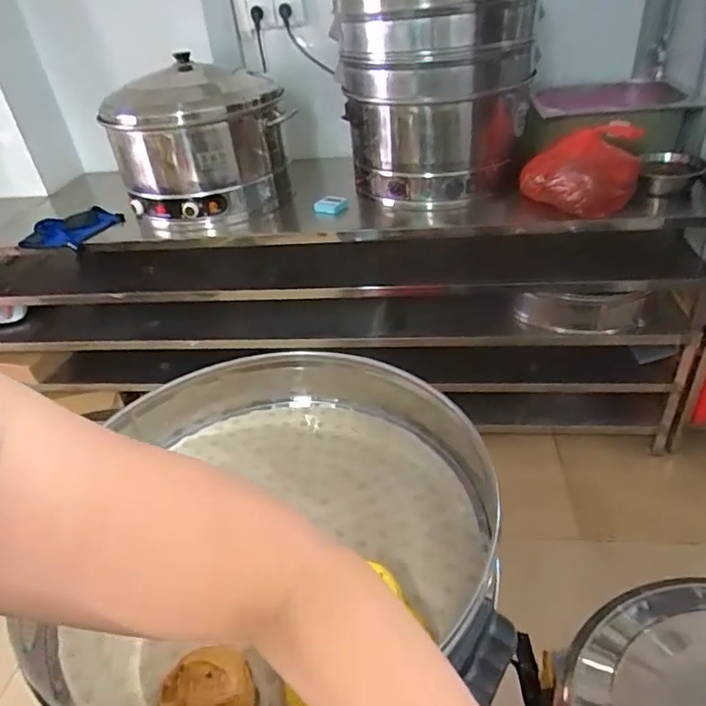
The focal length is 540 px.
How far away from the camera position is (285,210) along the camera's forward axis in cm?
165.5

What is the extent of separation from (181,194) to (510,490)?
1254 millimetres

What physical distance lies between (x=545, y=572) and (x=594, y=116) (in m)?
1.157

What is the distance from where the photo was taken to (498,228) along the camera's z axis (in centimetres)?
137.4

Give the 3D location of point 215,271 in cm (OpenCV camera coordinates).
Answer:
(-39.3, -23.2, 155.4)

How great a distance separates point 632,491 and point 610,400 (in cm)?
26.2

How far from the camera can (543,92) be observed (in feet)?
4.978

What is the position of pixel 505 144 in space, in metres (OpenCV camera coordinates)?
(0.393, -0.535, 1.396)

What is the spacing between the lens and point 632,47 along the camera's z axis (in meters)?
1.503

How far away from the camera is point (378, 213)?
1.491 metres

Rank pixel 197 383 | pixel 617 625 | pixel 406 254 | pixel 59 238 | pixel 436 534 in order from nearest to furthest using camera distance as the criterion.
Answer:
pixel 436 534 < pixel 197 383 < pixel 617 625 < pixel 406 254 < pixel 59 238

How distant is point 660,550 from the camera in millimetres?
1414

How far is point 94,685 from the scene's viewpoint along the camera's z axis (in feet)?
1.706

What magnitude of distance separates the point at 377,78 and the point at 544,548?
4.145 ft

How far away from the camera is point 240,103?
54.07 inches

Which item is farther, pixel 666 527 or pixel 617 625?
pixel 666 527

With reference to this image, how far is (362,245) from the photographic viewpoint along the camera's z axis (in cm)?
143.3

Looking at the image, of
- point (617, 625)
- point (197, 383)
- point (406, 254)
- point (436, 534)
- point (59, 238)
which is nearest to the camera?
point (436, 534)

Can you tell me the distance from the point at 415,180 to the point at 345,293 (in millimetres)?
355

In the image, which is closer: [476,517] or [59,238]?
[476,517]

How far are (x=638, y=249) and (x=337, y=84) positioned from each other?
3.166 ft

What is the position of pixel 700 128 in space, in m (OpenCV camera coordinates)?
(0.826, -0.534, 1.292)

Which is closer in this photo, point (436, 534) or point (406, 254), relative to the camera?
point (436, 534)
